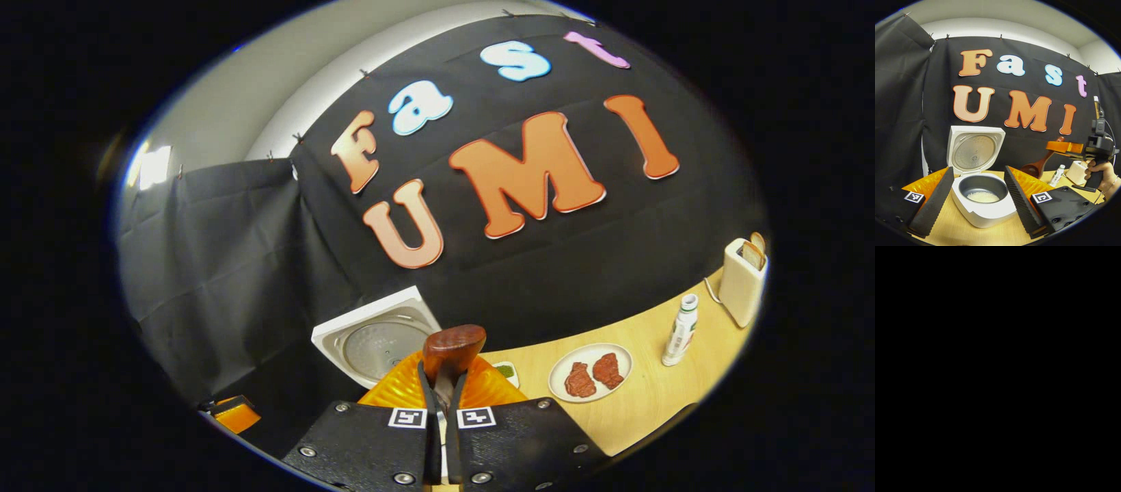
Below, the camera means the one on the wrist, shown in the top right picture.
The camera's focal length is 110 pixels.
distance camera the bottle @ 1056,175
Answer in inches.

About 21.5 in from the camera.

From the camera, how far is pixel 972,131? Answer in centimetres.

Estimated at 33.2 cm.

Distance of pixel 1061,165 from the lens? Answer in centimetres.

About 56.1 cm.

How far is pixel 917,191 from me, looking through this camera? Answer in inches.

Close to 2.5 in.

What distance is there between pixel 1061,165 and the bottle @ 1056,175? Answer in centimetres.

Just about 7.2 cm.

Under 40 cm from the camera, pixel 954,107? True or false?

false

